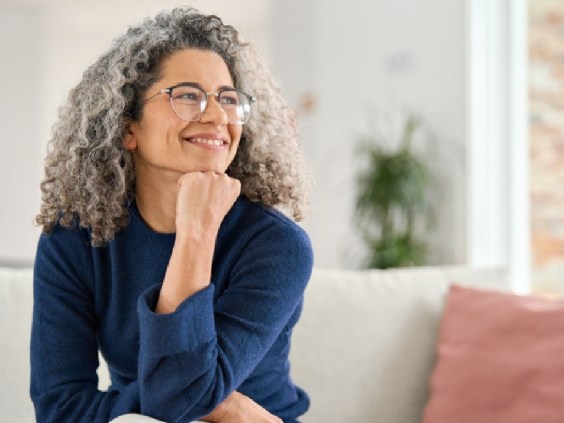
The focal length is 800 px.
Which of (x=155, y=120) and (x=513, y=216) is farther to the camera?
(x=513, y=216)

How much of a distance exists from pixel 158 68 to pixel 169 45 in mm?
45

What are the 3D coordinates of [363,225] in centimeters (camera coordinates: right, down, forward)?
(47, 8, 466)

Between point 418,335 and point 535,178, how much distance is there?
2.02 metres

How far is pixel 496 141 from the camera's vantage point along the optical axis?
13.5ft

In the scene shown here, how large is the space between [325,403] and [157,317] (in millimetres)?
905

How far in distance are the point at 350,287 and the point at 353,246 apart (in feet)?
9.67

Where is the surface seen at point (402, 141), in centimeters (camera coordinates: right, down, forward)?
(64, -37, 430)

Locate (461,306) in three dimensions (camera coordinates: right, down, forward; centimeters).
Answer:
(47, 25, 210)

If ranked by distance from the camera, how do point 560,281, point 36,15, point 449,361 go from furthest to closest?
point 36,15
point 560,281
point 449,361

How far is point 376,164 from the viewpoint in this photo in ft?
13.8

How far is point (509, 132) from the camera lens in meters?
4.01

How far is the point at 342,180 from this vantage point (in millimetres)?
5199

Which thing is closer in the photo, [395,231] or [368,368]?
[368,368]

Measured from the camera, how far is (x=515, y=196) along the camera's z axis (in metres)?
4.00

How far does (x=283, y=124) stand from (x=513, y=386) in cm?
85

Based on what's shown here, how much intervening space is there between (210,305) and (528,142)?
9.98ft

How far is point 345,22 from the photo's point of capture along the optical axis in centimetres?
514

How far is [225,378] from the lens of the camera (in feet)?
4.10

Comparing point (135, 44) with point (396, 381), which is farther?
point (396, 381)

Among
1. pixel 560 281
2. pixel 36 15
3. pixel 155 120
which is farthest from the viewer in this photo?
pixel 36 15

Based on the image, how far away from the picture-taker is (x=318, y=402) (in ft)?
6.52

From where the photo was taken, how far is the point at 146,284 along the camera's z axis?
1423 mm
